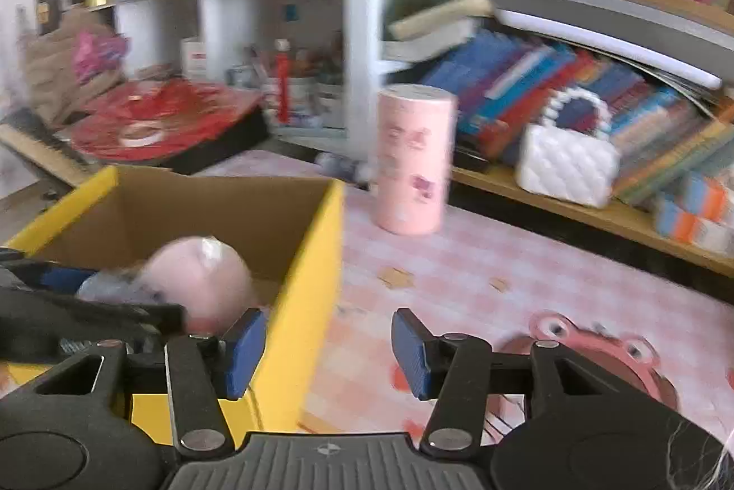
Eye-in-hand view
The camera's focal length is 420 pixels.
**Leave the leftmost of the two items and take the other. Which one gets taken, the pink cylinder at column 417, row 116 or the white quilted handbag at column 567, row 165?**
the white quilted handbag

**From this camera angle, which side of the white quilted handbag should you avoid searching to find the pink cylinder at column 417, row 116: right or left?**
right

